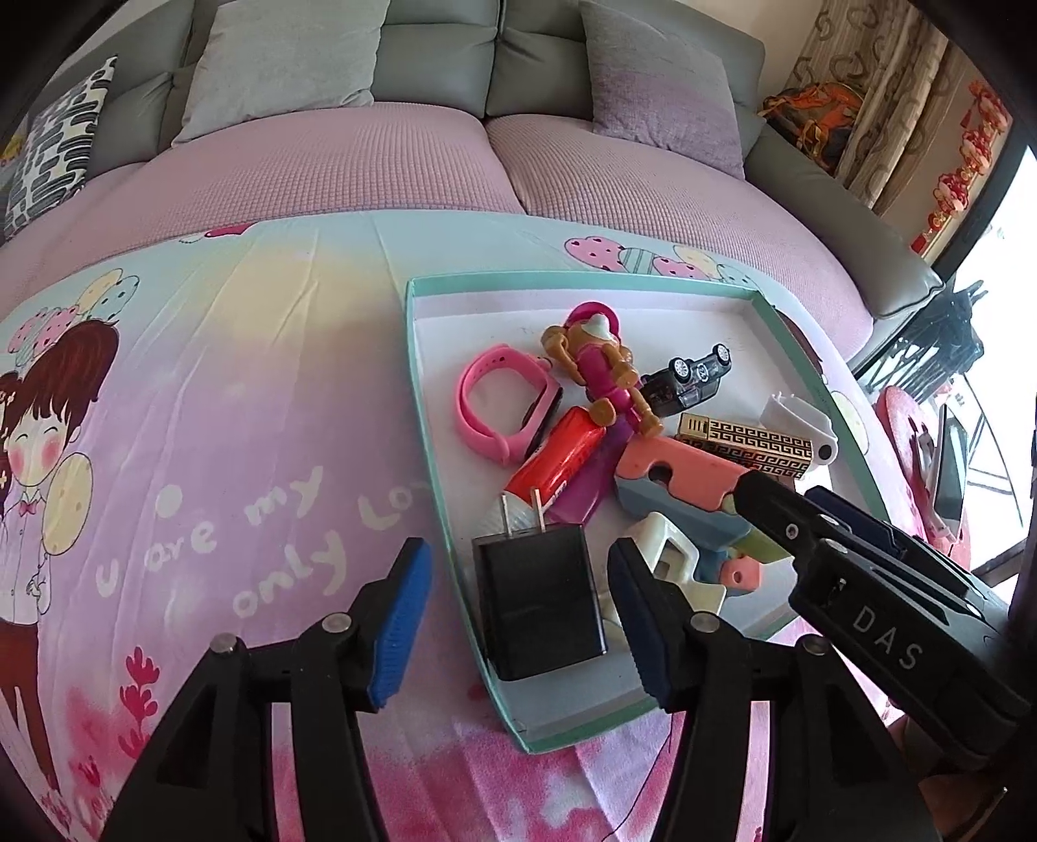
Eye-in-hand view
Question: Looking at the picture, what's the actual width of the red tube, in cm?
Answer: 1.9

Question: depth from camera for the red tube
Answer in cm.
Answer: 16.7

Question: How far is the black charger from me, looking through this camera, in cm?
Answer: 12.6

